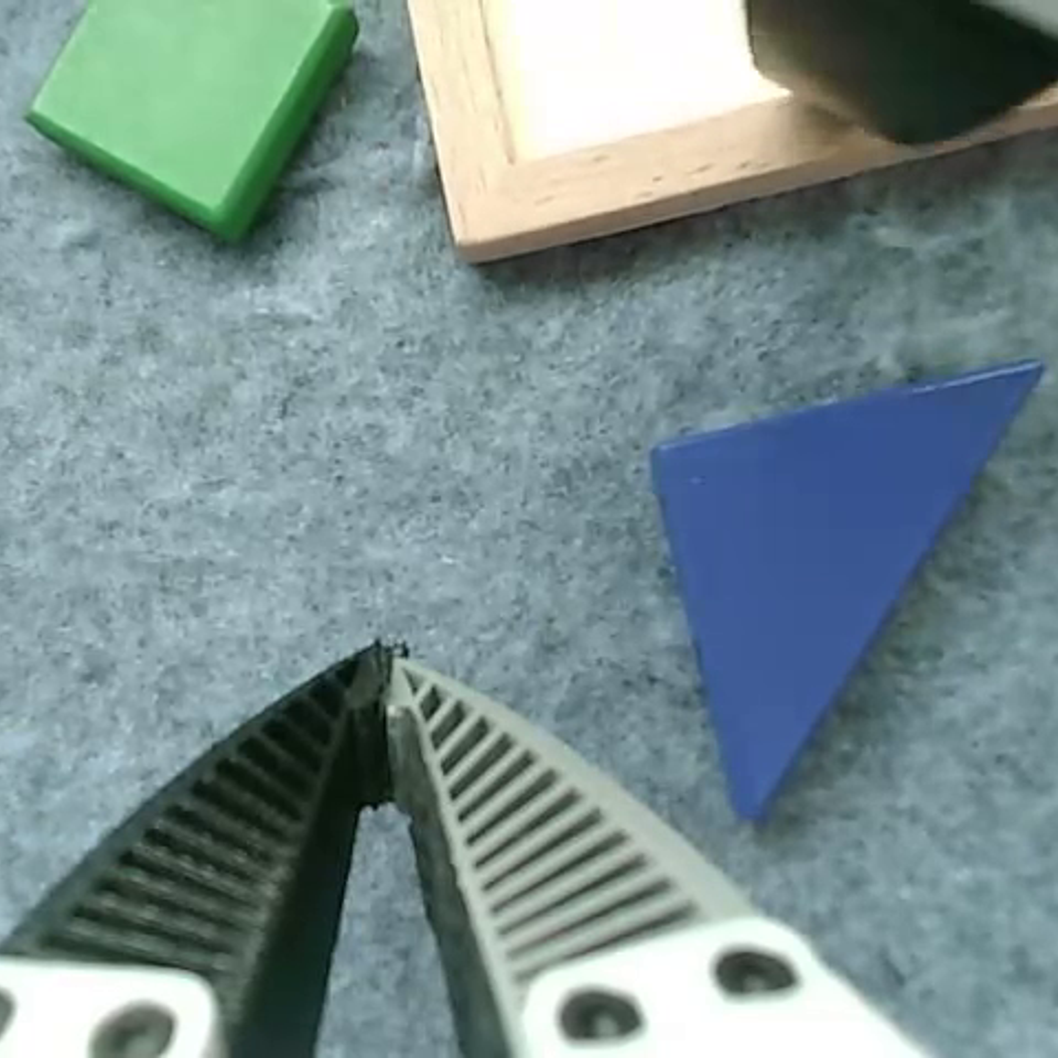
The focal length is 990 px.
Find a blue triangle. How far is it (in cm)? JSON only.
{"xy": [829, 552], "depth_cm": 11.7}
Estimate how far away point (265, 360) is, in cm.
14.1
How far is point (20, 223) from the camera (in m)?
0.149
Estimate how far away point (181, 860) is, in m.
0.089
